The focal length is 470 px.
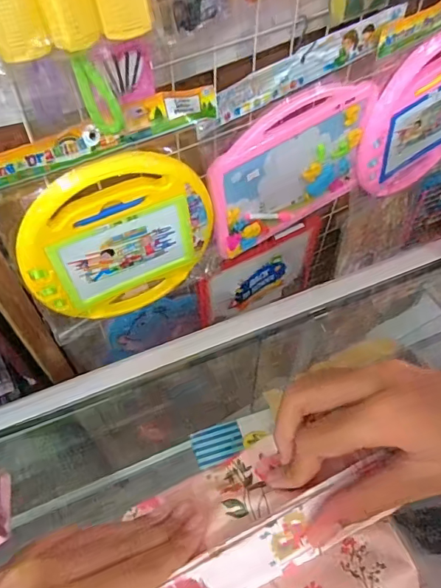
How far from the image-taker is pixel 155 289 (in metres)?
0.808

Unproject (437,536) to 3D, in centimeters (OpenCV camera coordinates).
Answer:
(25.6, 28.6, 52.4)

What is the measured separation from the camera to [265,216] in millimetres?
811

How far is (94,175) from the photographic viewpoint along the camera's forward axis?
0.585 meters

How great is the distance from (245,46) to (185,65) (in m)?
0.079

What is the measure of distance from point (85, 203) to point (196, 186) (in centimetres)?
15.4

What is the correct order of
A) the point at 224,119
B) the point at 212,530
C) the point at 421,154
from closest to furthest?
the point at 212,530, the point at 224,119, the point at 421,154

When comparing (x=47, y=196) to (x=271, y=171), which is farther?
(x=271, y=171)

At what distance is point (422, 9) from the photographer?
0.686m

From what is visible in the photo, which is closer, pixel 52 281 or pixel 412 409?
pixel 412 409

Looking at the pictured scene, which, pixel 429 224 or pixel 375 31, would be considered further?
pixel 429 224

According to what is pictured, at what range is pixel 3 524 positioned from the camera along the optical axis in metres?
0.393

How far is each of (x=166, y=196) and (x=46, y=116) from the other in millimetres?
181

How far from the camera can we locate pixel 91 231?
2.048 feet

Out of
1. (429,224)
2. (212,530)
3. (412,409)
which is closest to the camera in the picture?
(412,409)

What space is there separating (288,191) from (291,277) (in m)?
0.262

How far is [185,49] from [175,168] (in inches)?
5.38

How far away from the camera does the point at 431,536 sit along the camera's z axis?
0.524m

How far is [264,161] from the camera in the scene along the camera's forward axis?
2.391 ft

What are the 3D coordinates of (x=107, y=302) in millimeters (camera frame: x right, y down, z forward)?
(-184, 15, 754)

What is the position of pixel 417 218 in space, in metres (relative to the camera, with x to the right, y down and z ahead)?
(0.484, -0.182, 1.175)

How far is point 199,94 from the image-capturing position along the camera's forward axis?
1.859ft

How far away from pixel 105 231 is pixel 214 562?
1.671 feet
